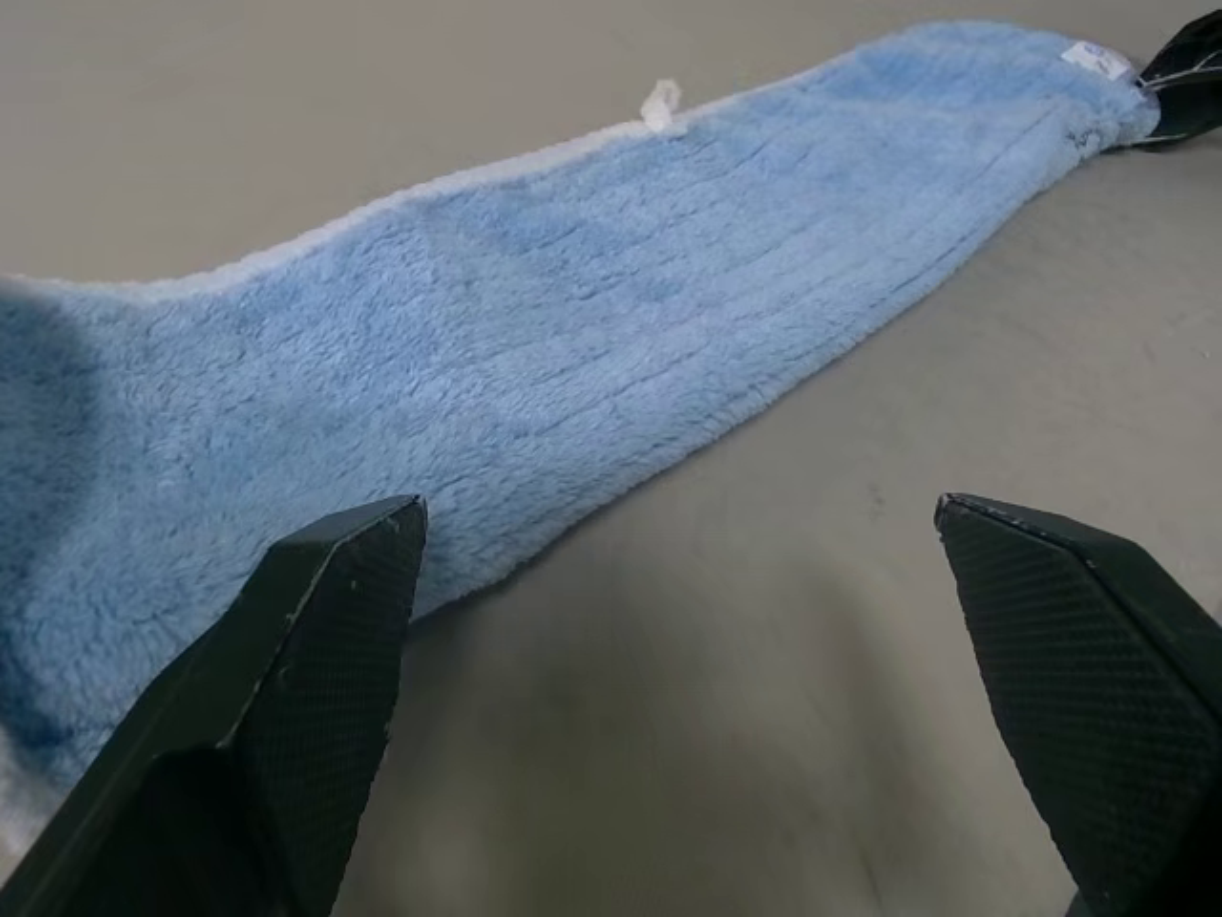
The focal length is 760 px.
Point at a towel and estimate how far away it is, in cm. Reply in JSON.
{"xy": [510, 339], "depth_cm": 15.2}
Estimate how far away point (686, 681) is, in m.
0.141
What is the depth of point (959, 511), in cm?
9.9
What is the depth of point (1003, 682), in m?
0.088
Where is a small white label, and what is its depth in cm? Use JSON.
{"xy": [1089, 56], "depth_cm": 27.0}
